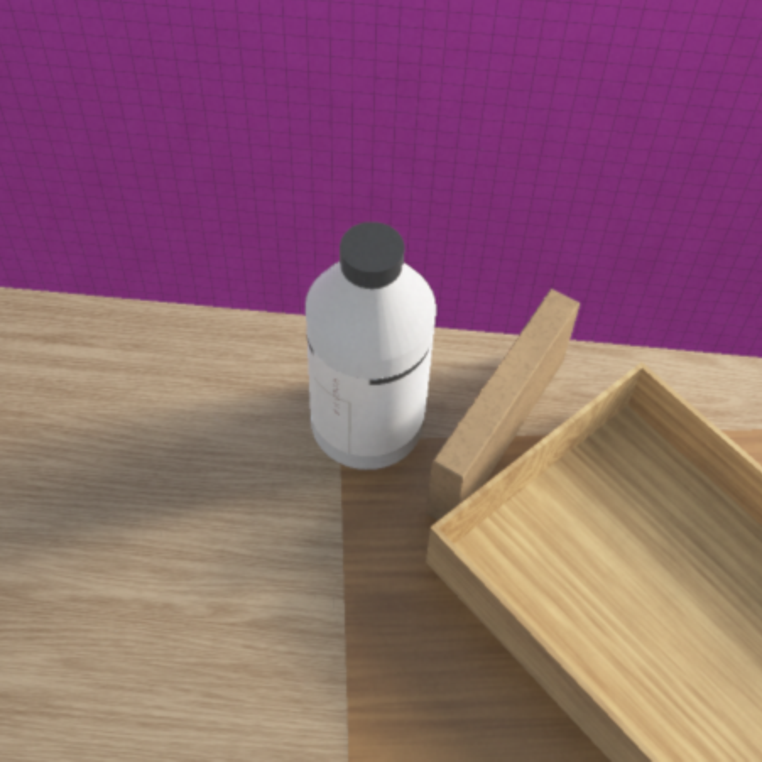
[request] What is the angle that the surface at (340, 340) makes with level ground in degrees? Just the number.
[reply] 58
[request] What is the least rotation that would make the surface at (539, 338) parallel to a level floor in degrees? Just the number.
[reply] 1
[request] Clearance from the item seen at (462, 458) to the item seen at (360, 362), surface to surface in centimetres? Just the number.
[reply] 3
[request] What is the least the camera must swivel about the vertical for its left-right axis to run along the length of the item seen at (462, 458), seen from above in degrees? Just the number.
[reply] 58
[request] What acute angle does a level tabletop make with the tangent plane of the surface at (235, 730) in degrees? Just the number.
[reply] 0
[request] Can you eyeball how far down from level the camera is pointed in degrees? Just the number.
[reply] 57
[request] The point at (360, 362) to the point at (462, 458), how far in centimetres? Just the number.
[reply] 8
